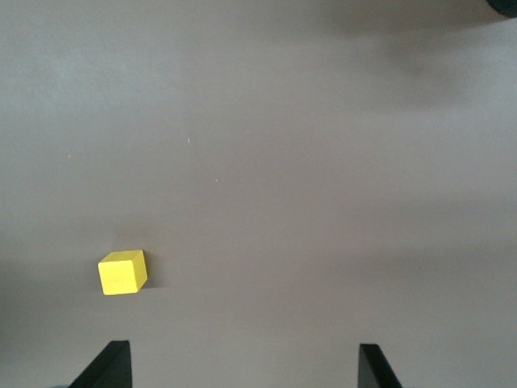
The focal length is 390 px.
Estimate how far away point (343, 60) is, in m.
0.53
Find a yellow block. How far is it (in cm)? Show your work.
Position in the image: (123, 268)
Opposite edges: (100, 275), (146, 270)
Size in pixels = √((146 - 100)² + (275 - 270)²) = 46 px
Physical size ≈ 6.3 cm
Distance = focal length · physical size / size in pixels = 390 · 6.3 / 46 = 53.4 cm
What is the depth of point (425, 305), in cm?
60.9
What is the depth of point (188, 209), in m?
0.57
